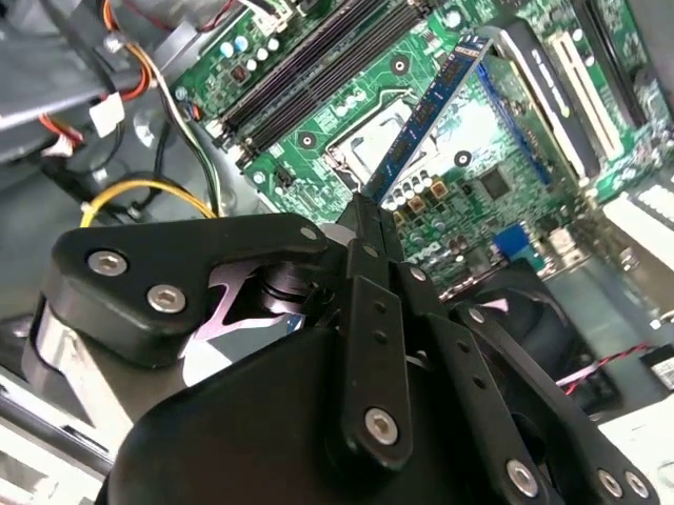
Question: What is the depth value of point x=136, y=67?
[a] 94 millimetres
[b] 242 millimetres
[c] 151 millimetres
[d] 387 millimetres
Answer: b

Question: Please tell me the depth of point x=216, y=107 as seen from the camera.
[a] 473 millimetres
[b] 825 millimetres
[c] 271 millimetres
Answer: c

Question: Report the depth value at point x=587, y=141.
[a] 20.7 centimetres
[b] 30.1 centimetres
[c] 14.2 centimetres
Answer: a

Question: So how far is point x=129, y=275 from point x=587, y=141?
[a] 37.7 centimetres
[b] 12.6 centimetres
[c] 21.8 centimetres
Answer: c

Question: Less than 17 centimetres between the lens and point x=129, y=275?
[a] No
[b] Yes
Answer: b

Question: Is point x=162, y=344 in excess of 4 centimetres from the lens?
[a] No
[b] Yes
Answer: b

